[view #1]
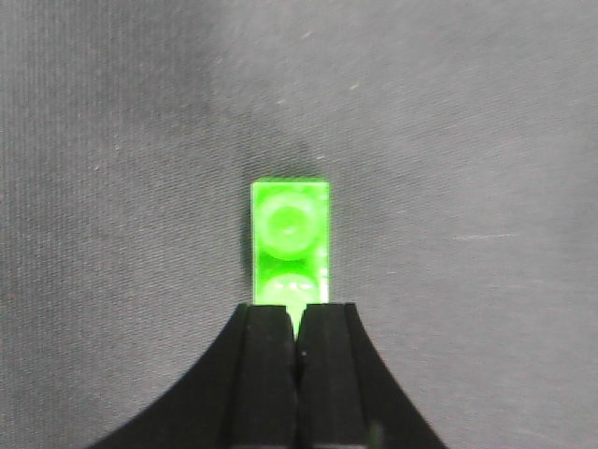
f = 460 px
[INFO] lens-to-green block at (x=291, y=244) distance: 17.9 centimeters
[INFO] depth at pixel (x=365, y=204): 20.7 centimeters
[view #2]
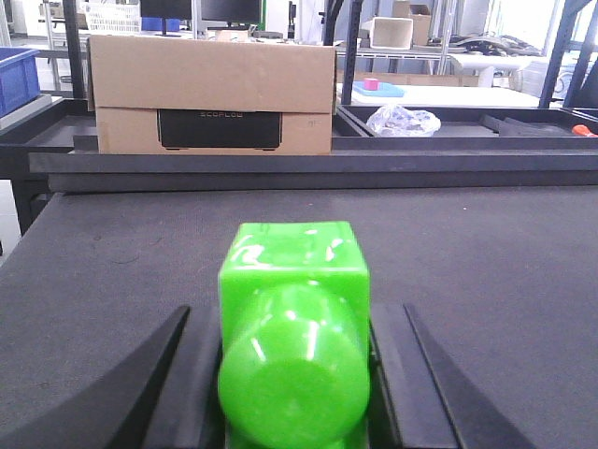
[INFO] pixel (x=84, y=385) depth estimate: 44.5 centimeters
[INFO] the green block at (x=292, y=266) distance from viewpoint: 9.4 centimeters
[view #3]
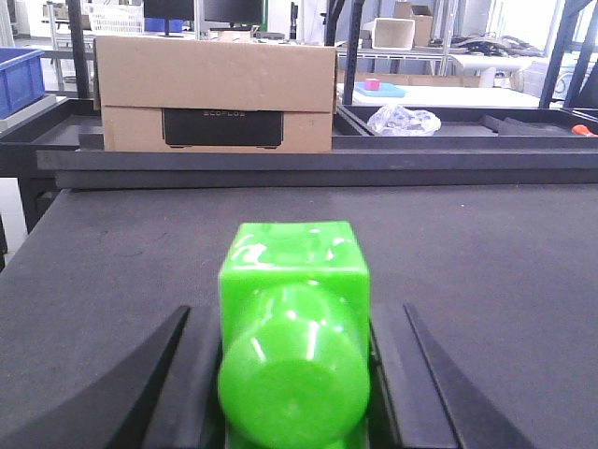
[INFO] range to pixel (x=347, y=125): 168.7 centimeters
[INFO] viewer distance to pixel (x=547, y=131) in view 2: 184.9 centimeters
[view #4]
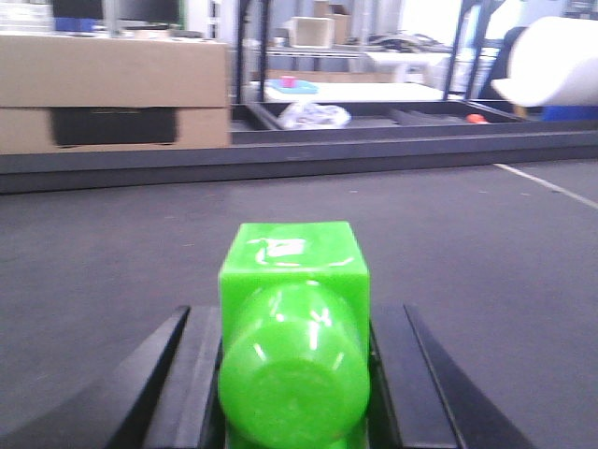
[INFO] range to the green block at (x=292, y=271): 9.9 centimeters
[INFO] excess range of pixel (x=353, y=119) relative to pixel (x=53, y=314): 147.4 centimeters
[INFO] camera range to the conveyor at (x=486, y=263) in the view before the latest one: 72.4 centimeters
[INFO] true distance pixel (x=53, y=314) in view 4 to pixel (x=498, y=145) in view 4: 108.1 centimeters
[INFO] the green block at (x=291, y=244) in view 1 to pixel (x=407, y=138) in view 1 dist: 7.3 centimeters
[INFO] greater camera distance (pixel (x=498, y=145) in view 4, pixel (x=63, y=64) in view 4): Pixel (x=498, y=145) in view 4
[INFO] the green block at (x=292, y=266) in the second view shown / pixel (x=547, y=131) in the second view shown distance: 205.4 centimeters
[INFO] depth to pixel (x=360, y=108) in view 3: 187.8 centimeters
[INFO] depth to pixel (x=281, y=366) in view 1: 8.6 centimeters
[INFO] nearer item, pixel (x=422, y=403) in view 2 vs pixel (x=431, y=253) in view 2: Pixel (x=422, y=403) in view 2
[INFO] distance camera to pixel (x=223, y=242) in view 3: 73.8 centimeters
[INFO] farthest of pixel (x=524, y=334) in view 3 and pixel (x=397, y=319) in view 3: Pixel (x=524, y=334) in view 3
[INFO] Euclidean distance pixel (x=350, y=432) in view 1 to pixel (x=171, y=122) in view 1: 16.7 centimeters
